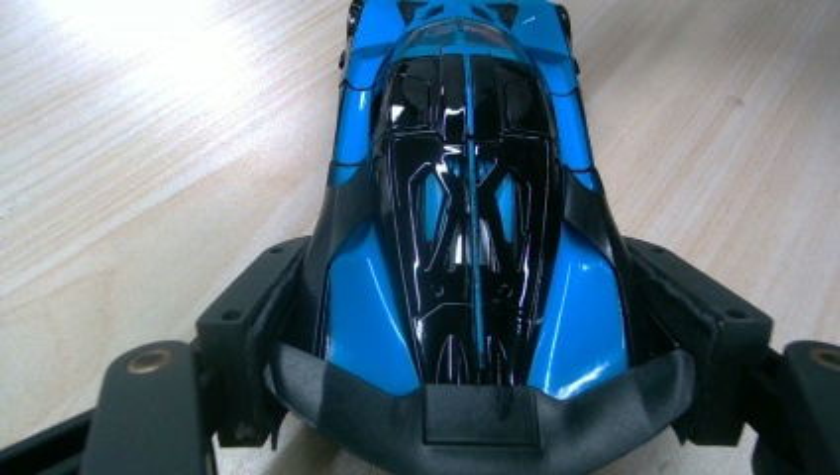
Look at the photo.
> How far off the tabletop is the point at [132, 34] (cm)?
It's 0.0cm up.
